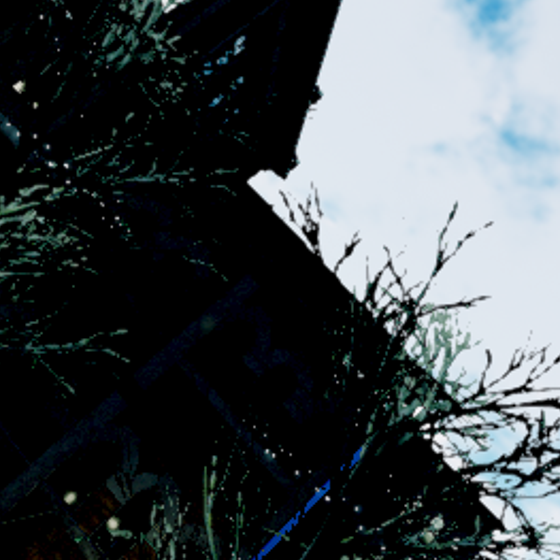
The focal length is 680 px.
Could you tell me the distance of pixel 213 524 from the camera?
1074cm

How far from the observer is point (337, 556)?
287 inches

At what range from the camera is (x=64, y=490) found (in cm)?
1077

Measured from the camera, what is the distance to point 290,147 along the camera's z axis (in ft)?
68.4
